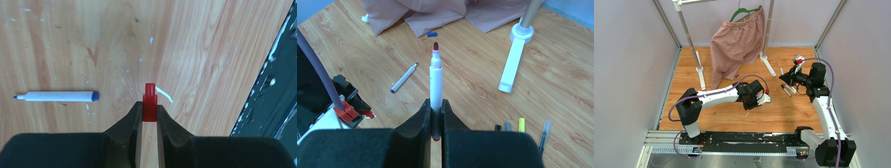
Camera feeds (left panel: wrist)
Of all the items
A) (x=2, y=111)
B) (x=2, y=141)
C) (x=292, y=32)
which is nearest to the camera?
(x=292, y=32)

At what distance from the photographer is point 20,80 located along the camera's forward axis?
0.206 m

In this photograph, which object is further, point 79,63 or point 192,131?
point 192,131

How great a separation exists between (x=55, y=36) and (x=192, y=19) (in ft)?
0.501

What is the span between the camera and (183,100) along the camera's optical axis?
215 millimetres

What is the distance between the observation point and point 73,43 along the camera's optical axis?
0.604 ft

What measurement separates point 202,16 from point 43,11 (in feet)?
0.550

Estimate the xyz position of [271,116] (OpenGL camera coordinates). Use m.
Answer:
(0.173, -0.046, -0.223)

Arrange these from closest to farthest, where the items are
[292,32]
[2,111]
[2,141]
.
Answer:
[292,32] → [2,111] → [2,141]

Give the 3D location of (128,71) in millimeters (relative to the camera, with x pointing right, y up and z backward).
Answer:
(-25, 15, -198)

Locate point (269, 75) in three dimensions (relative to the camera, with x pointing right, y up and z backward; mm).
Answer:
(150, 10, -197)

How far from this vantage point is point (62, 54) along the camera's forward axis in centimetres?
19.0

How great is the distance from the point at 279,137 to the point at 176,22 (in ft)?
0.765

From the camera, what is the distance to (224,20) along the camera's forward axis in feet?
0.559

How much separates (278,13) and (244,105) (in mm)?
115

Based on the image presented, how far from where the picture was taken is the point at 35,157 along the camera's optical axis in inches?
1.23

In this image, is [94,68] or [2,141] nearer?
[94,68]

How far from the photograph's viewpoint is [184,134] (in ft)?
0.247

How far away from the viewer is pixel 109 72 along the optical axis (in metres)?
0.199

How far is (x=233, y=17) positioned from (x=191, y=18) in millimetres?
45

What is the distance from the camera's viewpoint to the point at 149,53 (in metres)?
0.188

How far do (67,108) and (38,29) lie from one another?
0.343ft

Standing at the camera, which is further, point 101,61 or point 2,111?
point 2,111
